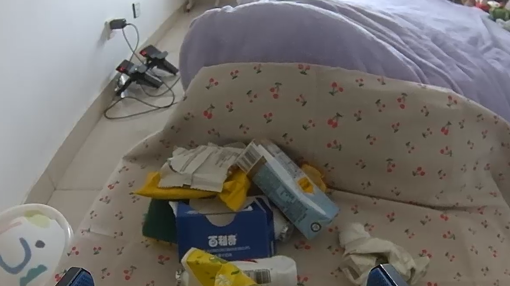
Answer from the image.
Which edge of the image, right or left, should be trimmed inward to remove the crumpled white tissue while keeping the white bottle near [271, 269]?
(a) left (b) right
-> (b)
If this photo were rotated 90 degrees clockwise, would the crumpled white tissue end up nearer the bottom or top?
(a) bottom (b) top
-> (a)
